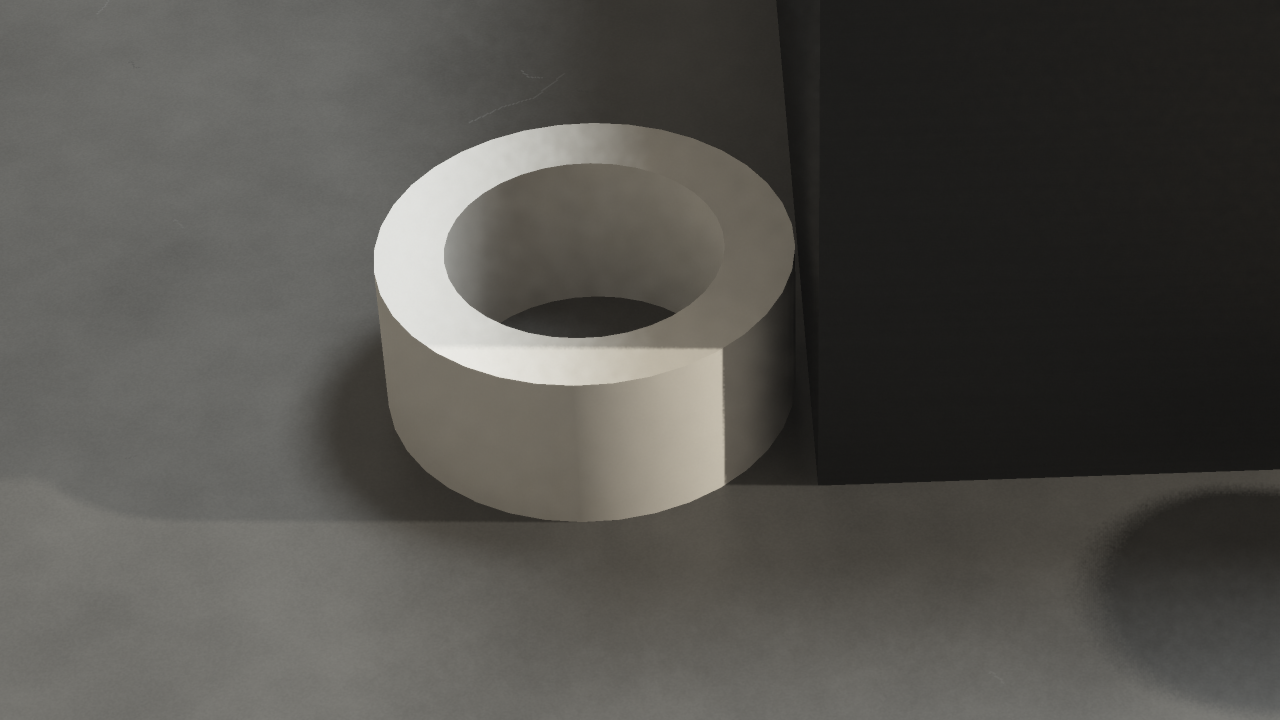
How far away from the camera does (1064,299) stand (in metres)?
0.825

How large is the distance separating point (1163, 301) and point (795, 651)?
0.130m

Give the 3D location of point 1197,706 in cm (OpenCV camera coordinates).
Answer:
(13.8, 8.6, 79.9)

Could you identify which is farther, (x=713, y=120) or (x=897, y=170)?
(x=713, y=120)

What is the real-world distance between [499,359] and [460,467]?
0.131 ft

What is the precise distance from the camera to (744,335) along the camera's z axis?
0.840m

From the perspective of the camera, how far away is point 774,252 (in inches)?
34.06

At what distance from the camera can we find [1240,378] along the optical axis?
0.843m

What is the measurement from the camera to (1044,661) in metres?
0.813

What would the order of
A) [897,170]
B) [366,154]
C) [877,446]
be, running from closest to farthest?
[897,170] < [877,446] < [366,154]

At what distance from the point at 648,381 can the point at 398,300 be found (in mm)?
74

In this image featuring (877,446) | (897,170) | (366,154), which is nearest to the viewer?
(897,170)

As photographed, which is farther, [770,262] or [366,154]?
[366,154]

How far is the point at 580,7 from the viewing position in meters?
1.043

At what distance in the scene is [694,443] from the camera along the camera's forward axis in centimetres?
85.0

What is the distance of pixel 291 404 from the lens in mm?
898

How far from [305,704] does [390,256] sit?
13.0 cm

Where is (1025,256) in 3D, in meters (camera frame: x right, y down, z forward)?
(0.098, -0.026, 0.815)

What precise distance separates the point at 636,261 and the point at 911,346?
4.45 inches

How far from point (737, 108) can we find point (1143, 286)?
0.688 feet

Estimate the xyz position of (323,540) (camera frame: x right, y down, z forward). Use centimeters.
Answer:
(-8.4, 4.8, 85.5)

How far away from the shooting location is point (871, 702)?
0.804 m
